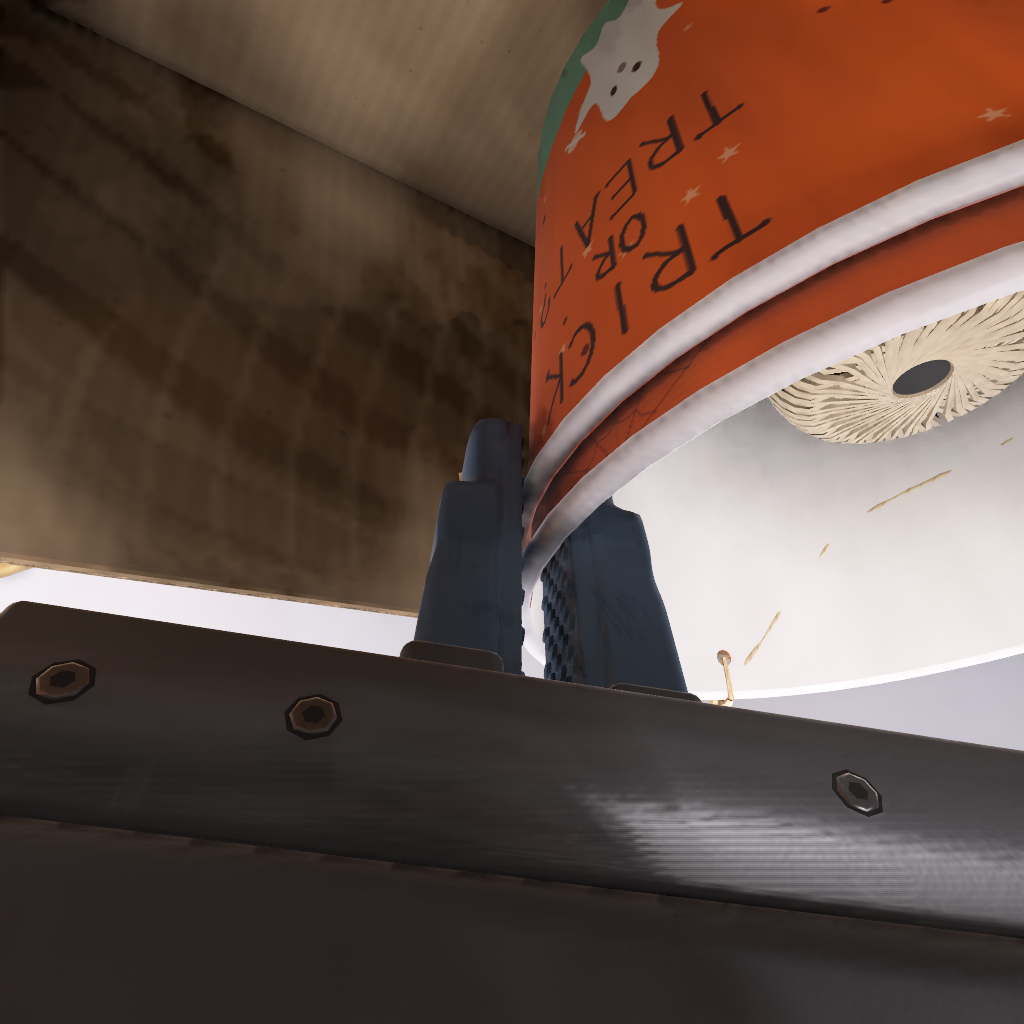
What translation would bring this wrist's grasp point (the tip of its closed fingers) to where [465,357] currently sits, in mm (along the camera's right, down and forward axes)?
(-25, -58, 147)

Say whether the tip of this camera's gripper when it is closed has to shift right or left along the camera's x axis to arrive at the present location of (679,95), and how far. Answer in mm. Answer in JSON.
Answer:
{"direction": "right", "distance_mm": 28}

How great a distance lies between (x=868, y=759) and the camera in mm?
67

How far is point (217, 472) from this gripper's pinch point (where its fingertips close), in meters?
0.107

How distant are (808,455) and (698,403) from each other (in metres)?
0.177

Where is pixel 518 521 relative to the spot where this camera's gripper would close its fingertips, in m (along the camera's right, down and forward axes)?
(-0.003, 0.012, -0.038)

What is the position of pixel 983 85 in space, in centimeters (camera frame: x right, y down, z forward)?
(6.5, -5.9, 9.2)

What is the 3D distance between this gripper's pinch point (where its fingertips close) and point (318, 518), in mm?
92

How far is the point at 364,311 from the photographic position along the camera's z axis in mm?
278

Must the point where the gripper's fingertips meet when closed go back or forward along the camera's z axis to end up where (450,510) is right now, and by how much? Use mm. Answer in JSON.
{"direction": "back", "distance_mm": 41}

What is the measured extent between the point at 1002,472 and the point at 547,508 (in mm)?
166

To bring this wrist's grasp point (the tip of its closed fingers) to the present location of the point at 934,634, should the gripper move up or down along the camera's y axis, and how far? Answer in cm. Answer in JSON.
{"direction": "down", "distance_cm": 4.9}

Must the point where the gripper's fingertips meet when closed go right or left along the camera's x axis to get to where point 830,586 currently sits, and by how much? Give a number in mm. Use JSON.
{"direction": "right", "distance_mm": 103}

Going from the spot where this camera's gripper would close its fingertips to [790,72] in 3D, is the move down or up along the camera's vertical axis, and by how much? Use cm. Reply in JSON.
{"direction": "up", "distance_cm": 6.3}

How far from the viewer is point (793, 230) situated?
93 mm

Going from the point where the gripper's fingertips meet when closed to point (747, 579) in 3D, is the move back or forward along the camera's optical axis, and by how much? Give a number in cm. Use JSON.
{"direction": "forward", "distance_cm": 7.8}

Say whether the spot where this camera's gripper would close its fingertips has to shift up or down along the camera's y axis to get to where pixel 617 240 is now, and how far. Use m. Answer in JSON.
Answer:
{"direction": "up", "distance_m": 0.040}

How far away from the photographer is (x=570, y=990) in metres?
0.044

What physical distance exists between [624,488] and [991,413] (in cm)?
11.6

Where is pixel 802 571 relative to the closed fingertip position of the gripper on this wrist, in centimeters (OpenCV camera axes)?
(9.5, 3.1, 7.8)
